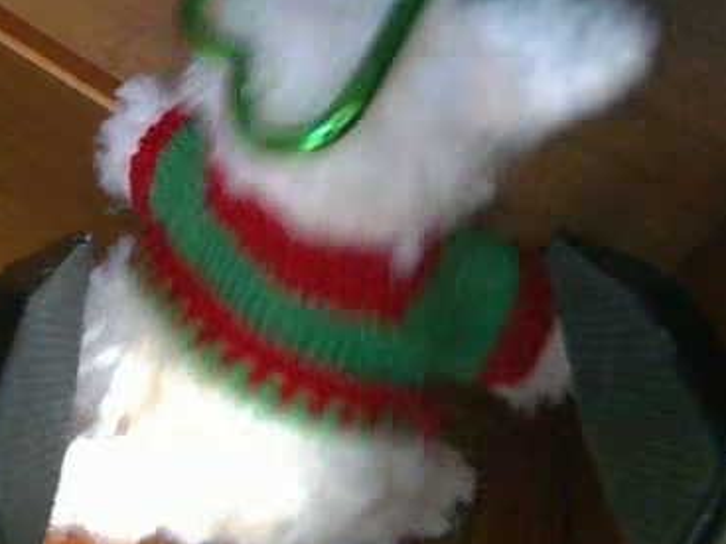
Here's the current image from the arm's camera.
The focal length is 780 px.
Does point (168,298) appear closer to the camera than point (679,446) in this picture? Yes or no?

No.

Report the depth value at point (614,365). (Unit: inches) Reply in plain English.

Roughly 3.9 inches from the viewpoint.

Estimate depth: point (675,298). (Unit: inches) Reply in plain English.

Maybe 3.7 inches.

Estimate how far from the lens point (369,213) is. (Unit: inches) Reply in plain English.

5.2 inches or so.

Point (182,241) from point (679,446), distance? (Unit: inches) Reply in plain English.

My estimate is 3.7 inches.

